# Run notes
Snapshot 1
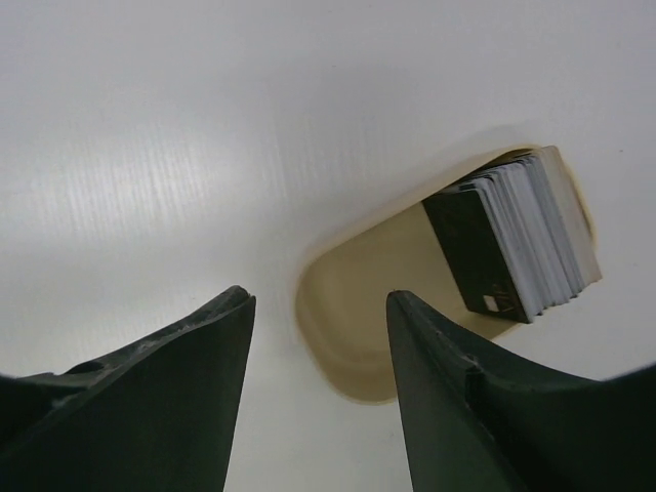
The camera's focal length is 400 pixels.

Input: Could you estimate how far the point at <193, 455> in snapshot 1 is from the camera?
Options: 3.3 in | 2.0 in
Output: 3.3 in
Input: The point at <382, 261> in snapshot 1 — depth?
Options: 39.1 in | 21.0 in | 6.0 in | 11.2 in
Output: 11.2 in
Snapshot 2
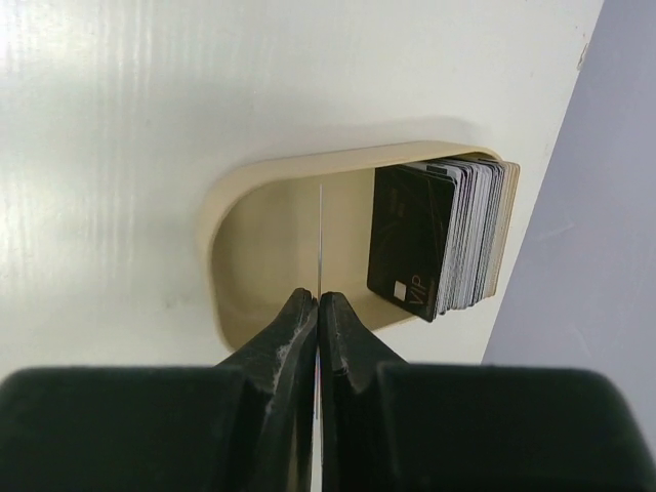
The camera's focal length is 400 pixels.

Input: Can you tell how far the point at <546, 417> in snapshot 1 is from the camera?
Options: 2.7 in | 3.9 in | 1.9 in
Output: 1.9 in
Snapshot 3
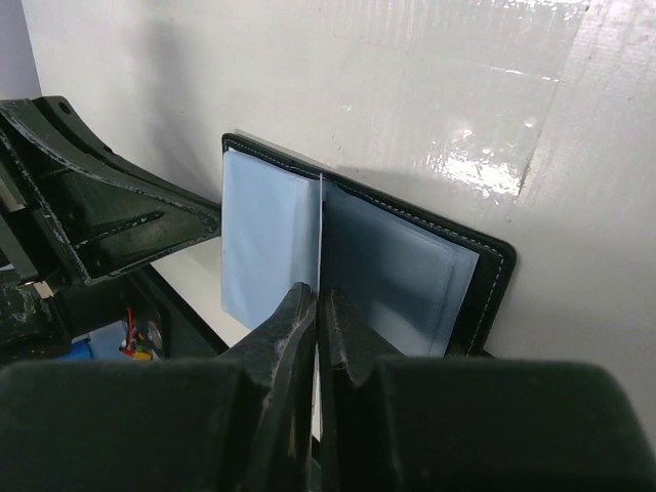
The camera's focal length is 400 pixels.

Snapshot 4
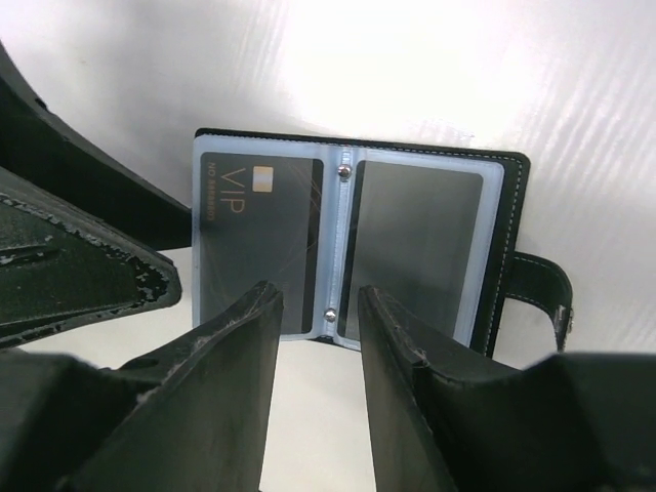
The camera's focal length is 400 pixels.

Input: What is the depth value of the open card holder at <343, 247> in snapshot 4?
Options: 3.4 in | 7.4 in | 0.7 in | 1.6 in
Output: 7.4 in
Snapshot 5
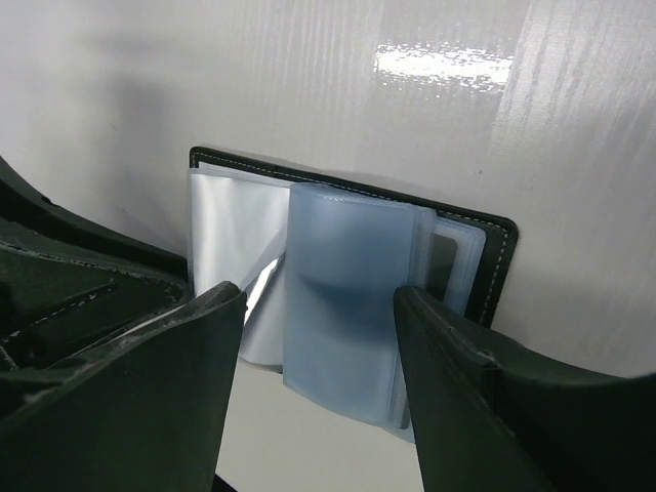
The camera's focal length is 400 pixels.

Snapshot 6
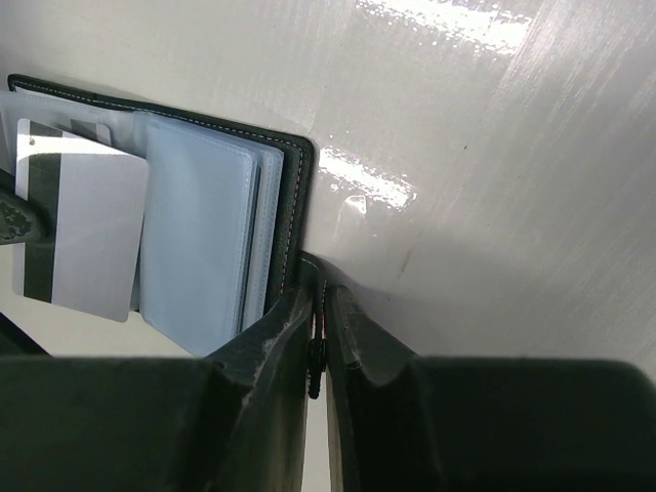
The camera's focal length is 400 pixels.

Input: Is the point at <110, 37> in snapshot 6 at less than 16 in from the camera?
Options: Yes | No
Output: Yes
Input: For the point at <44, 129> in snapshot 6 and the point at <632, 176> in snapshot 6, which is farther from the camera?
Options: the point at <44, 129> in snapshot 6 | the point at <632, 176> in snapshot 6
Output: the point at <44, 129> in snapshot 6
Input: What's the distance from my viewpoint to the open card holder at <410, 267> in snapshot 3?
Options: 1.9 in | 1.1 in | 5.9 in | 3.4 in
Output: 5.9 in
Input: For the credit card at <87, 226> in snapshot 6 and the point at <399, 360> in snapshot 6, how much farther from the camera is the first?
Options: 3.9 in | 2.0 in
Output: 3.9 in
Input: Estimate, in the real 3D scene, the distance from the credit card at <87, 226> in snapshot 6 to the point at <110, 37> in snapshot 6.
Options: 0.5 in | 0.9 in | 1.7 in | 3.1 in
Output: 3.1 in
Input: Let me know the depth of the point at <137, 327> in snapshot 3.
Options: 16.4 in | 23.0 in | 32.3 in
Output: 16.4 in
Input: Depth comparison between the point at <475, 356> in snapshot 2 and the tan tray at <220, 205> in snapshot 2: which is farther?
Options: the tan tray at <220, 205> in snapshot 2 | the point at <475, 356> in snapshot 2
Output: the point at <475, 356> in snapshot 2
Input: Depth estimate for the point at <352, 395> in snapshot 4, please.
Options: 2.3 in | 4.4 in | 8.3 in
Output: 8.3 in
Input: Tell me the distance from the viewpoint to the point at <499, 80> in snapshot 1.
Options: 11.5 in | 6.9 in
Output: 11.5 in
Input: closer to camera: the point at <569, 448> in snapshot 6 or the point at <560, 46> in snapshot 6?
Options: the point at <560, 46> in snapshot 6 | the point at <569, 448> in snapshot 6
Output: the point at <569, 448> in snapshot 6
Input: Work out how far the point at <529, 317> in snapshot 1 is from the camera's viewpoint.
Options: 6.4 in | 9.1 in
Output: 9.1 in
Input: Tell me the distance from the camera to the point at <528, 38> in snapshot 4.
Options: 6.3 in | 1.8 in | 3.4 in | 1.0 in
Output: 6.3 in
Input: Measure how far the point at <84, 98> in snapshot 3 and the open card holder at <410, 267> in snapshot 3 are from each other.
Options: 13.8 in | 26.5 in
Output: 13.8 in
